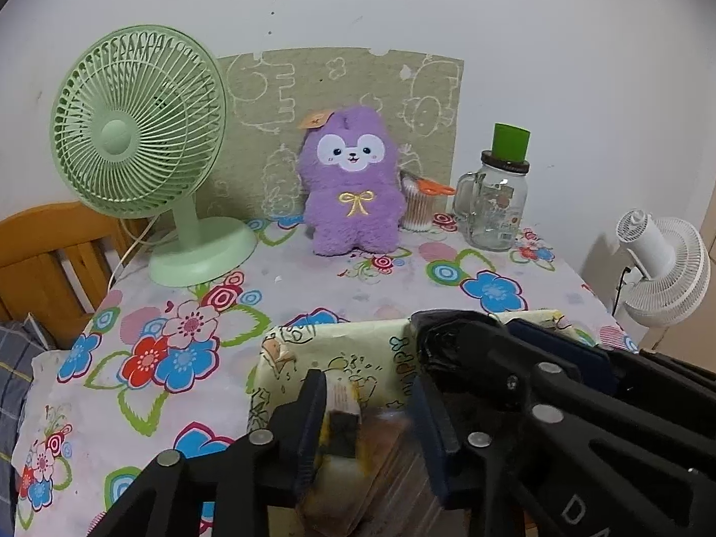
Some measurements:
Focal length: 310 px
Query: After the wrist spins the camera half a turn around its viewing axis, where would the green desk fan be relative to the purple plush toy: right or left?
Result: right
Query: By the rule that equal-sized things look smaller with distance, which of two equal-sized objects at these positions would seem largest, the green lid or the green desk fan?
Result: the green desk fan
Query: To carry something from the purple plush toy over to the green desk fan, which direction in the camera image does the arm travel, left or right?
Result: left
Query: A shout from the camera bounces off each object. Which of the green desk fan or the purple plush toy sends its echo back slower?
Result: the purple plush toy
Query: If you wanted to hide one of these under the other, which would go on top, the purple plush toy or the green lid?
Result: the purple plush toy
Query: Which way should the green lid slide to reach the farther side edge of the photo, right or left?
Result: left
